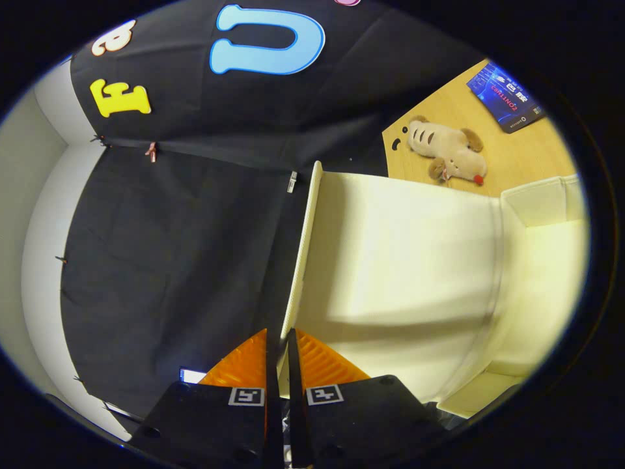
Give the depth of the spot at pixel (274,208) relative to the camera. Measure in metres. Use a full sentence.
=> Measured from the camera, the spot at pixel (274,208) is 0.91 meters away.
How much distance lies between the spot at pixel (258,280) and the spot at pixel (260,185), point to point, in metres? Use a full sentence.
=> The direct distance between the spot at pixel (258,280) and the spot at pixel (260,185) works out to 0.47 meters.
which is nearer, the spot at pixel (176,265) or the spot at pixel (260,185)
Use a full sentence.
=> Of the spot at pixel (176,265) and the spot at pixel (260,185), the one in front from the camera's view is the spot at pixel (176,265).
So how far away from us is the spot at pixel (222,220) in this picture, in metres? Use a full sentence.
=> By my estimate, the spot at pixel (222,220) is 0.82 meters from the camera.
